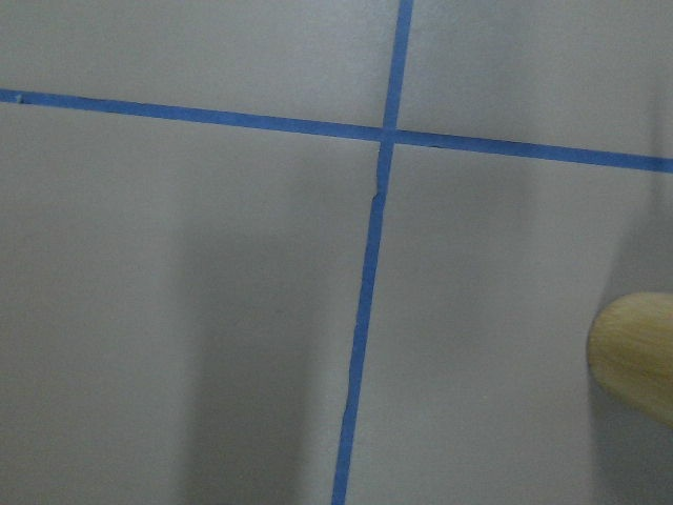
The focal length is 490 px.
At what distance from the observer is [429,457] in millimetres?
351

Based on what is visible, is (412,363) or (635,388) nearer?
(635,388)

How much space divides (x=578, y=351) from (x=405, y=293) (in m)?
0.129

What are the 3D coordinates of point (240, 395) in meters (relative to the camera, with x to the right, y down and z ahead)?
(-0.072, 0.107, 0.361)

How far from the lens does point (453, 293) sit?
352 millimetres

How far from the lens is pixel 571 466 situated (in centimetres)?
34.4

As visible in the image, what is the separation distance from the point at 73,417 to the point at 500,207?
35.6 centimetres

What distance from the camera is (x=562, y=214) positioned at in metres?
0.348

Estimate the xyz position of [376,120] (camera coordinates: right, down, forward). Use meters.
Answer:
(0.029, -0.096, 0.358)

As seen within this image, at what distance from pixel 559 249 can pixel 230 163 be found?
0.248 metres

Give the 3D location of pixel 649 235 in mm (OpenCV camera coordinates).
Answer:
(220, -11, 343)

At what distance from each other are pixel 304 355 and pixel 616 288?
0.228m

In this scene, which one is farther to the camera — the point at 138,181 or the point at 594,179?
the point at 138,181

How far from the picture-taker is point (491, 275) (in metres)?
0.350

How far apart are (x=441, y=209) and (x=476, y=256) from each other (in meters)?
0.042

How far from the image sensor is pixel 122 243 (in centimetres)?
36.9

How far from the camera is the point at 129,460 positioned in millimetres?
365

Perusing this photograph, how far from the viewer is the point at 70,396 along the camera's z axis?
0.369 meters

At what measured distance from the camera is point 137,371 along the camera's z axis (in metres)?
0.366

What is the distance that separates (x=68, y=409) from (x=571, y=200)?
1.326ft

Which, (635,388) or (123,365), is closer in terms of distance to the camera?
(635,388)
